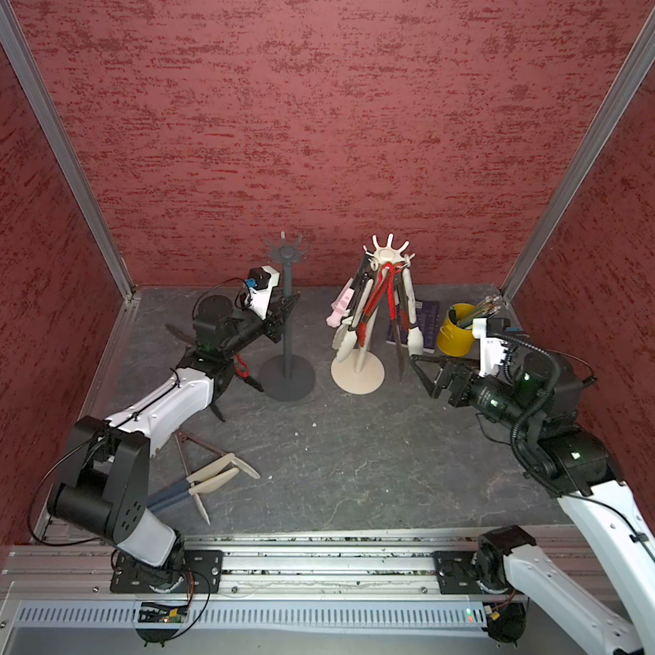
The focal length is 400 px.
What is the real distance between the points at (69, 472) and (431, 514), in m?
0.688
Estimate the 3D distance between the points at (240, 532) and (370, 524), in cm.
26.6
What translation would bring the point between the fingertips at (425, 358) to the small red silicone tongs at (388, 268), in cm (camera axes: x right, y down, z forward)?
-6.2, -15.7, 1.1
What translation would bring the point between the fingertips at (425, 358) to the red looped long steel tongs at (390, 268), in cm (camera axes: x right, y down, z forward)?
-5.7, -15.8, 1.8
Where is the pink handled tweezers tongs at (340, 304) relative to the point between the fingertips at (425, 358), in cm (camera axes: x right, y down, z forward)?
-13.8, -9.9, 10.5
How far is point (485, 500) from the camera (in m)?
0.846
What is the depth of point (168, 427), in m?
0.538
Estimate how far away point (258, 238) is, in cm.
111.3
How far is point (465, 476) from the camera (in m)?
0.882
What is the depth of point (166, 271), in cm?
121.2
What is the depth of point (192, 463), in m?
0.892
